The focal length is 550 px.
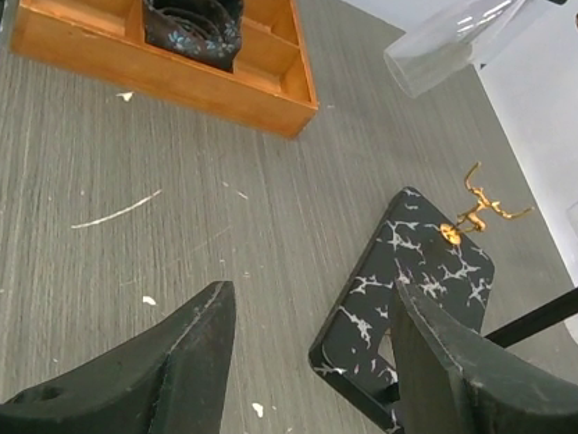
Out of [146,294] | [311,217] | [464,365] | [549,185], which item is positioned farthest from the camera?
[549,185]

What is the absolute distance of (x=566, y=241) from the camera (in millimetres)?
755

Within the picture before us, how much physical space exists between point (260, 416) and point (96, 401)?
1.070ft

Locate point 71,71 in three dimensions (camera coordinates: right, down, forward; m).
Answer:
(-0.176, -0.118, 0.454)

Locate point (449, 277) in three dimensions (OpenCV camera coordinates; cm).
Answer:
(16.2, 6.1, 54.1)

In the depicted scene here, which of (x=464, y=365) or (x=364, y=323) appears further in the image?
(x=364, y=323)

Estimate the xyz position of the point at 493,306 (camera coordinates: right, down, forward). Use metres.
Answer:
(0.226, 0.099, 0.588)

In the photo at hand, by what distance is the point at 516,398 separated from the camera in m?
0.068

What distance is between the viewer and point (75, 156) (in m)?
0.411

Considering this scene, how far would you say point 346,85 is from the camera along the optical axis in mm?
673

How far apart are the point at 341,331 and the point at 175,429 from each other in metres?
0.350

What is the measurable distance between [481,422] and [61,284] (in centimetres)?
33.4

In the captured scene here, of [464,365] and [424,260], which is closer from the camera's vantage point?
[464,365]

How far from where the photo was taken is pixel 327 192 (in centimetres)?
54.2

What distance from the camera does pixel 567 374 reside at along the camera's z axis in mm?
594

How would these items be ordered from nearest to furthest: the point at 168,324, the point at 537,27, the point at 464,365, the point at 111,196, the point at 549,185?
the point at 464,365 < the point at 168,324 < the point at 111,196 < the point at 549,185 < the point at 537,27

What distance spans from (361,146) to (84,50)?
308 mm

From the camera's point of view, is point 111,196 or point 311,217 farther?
point 311,217

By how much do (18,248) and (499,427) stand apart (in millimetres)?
351

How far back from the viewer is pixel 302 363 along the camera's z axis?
41.6 centimetres

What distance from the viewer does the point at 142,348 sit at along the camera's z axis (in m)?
0.096

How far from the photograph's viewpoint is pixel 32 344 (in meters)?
0.325

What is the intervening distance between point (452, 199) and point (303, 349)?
0.328 m
